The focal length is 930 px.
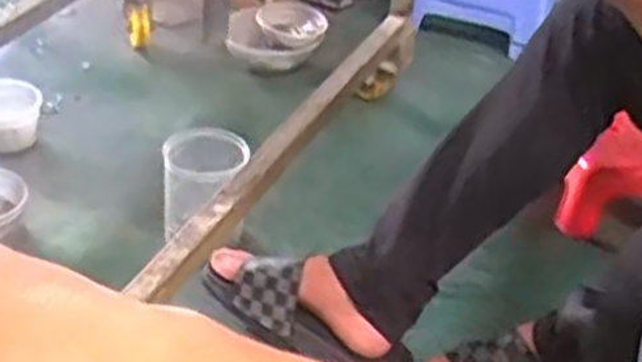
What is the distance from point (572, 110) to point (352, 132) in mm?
470

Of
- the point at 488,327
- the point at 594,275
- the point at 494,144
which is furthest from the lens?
the point at 594,275

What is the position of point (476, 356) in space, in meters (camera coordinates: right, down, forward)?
(0.161, 0.182, 0.962)

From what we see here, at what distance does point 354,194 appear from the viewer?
4.284ft

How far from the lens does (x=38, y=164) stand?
129.8 centimetres

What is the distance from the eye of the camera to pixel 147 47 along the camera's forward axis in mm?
1557

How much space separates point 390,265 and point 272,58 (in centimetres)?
62.1

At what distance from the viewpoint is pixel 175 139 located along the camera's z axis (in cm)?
113.9

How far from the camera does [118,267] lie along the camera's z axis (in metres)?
1.139

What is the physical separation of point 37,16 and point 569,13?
780mm

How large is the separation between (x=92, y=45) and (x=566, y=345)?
0.973 meters

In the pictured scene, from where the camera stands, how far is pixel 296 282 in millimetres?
1003

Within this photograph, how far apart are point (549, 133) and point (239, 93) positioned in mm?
697

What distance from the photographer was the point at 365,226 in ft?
4.155

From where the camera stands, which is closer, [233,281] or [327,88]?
[233,281]

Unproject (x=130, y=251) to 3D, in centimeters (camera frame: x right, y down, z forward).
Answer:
(-23.9, 8.8, 115.3)

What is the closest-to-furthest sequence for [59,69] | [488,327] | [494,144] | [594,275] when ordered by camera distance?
[494,144]
[488,327]
[594,275]
[59,69]

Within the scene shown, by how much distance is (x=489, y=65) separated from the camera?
1658mm

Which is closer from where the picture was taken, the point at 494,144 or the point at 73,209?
the point at 494,144

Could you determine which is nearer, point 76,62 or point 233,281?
point 233,281

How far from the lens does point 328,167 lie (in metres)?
1.309

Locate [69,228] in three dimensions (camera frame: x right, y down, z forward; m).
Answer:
(-0.319, 0.060, 1.169)

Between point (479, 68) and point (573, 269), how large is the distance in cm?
53.3
